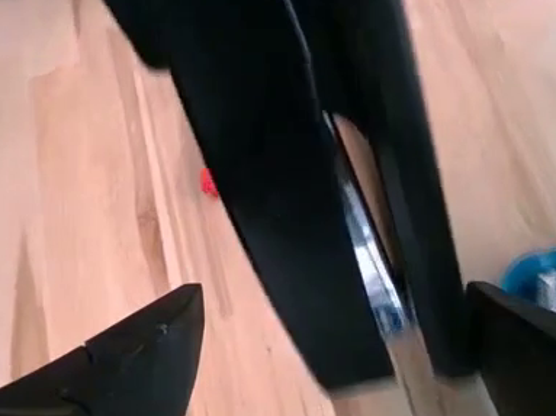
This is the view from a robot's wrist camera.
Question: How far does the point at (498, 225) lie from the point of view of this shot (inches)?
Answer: 11.3

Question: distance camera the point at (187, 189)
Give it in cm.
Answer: 34.3

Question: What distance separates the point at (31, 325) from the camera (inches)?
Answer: 13.5

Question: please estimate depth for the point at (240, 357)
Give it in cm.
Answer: 30.3

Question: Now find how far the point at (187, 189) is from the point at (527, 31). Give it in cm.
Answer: 26.1

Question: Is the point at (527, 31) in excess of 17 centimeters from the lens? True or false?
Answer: true

